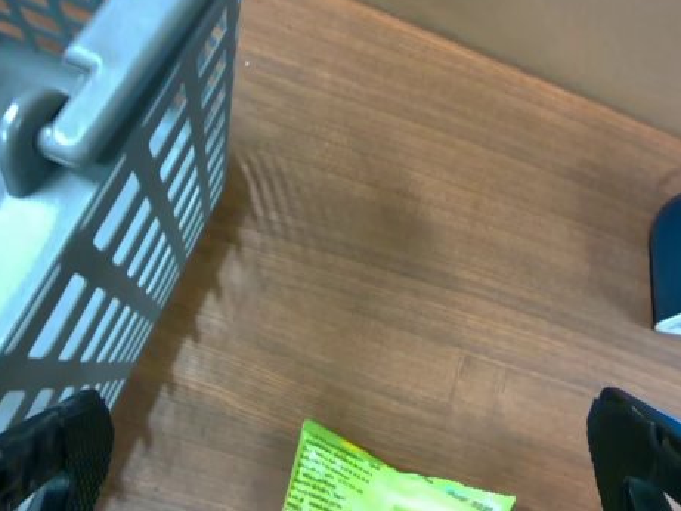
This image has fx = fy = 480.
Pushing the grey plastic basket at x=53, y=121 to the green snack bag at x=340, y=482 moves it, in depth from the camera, farther
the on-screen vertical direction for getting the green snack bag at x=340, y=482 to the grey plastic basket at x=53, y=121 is up
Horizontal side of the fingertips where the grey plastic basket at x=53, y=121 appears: left
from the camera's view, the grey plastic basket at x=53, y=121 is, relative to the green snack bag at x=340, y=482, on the left.
